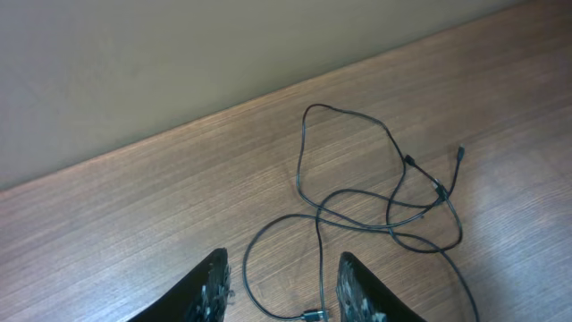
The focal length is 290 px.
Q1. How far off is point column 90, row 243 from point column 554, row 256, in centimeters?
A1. roughly 62 cm

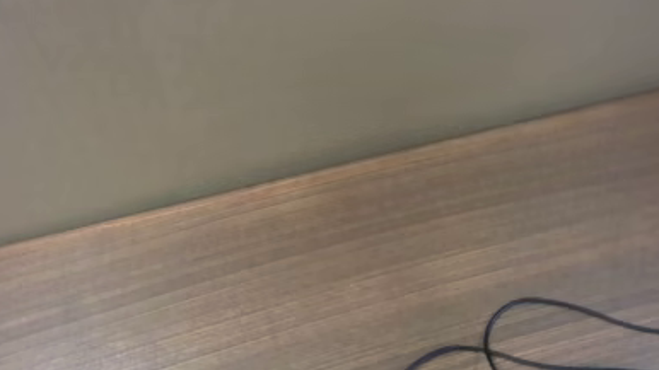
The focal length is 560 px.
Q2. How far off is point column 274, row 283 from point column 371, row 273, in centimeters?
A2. roughly 9 cm

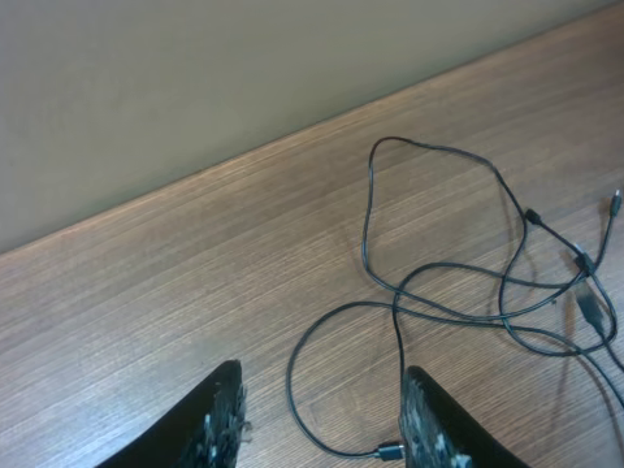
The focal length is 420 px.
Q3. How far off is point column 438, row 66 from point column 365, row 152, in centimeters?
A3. roughly 16 cm

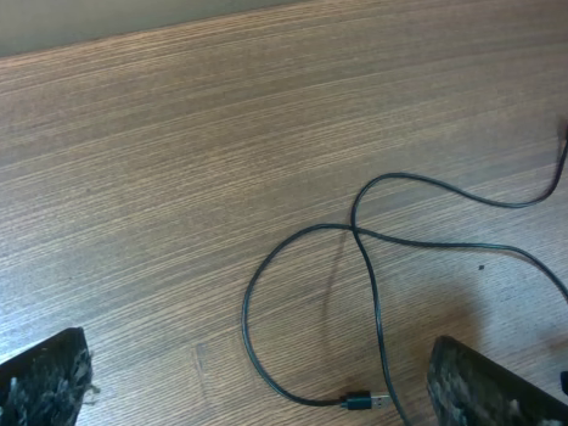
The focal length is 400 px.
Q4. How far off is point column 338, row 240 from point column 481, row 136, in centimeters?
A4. roughly 18 cm

